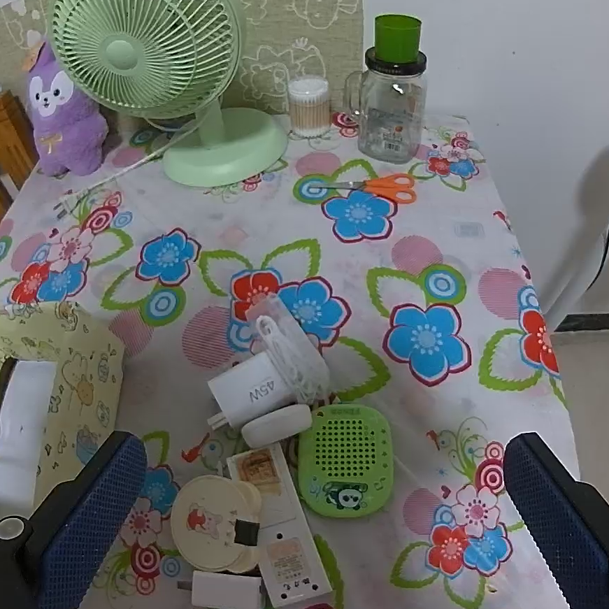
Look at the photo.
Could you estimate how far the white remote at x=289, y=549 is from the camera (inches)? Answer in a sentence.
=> Seen from the camera, the white remote at x=289, y=549 lies at a depth of 10.7 inches.
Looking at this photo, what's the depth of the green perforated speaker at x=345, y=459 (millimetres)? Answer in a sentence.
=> The depth of the green perforated speaker at x=345, y=459 is 320 millimetres.
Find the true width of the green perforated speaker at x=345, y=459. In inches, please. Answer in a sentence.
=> The width of the green perforated speaker at x=345, y=459 is 2.9 inches.
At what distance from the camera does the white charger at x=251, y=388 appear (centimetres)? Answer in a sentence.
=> The range from the camera to the white charger at x=251, y=388 is 33.7 centimetres.
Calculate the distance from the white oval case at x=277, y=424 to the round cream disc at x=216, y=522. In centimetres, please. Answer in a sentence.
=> Going straight from the white oval case at x=277, y=424 to the round cream disc at x=216, y=522 covers 8.7 centimetres.
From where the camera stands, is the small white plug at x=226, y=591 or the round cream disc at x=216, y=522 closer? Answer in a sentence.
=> From the camera's viewpoint, the closer of the small white plug at x=226, y=591 and the round cream disc at x=216, y=522 is the small white plug.
